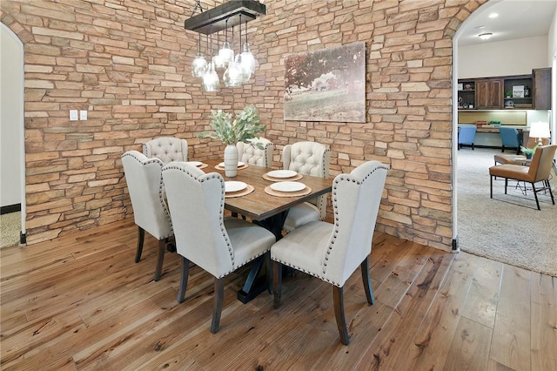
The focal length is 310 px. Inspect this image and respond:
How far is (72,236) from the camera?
3.43 metres

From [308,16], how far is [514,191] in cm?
425

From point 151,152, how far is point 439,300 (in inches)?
128

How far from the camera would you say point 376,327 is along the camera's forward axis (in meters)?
1.97

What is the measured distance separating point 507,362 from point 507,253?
157 centimetres

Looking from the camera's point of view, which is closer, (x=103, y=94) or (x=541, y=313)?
(x=541, y=313)

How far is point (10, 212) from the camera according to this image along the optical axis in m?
4.16

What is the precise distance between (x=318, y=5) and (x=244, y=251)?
3.20 m

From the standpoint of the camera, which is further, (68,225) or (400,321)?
(68,225)

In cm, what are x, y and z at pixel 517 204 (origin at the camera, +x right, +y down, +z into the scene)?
(336, 26, 434)

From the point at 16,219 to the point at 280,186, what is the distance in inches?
146

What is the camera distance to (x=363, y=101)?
11.4 feet

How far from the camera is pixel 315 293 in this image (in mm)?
2340

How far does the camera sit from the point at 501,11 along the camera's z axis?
632cm

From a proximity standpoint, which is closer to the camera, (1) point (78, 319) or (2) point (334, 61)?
(1) point (78, 319)

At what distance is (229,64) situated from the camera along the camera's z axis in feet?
8.47

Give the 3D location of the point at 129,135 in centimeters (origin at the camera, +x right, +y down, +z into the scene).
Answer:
(-187, -63, 386)

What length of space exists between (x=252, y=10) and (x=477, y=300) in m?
2.66

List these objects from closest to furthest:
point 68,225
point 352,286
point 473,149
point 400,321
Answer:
1. point 400,321
2. point 352,286
3. point 68,225
4. point 473,149

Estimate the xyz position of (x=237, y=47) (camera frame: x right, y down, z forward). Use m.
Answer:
(-0.66, -2.19, 4.89)

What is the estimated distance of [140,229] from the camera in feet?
9.18

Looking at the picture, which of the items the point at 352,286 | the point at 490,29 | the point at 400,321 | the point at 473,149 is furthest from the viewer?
the point at 473,149

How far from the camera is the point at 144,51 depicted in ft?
12.7
